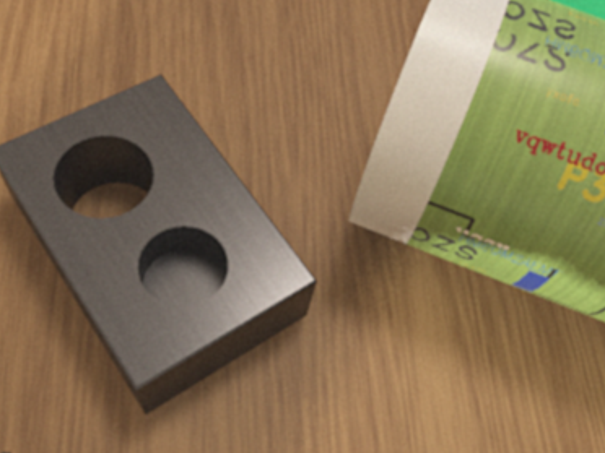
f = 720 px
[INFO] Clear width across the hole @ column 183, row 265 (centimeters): 2.0
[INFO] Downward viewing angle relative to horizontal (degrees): 60
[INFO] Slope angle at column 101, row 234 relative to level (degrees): 0
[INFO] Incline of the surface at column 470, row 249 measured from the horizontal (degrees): 87
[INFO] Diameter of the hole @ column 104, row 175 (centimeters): 2.3
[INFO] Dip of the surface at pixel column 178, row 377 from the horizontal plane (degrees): 90
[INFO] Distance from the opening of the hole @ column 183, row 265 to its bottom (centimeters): 1.1
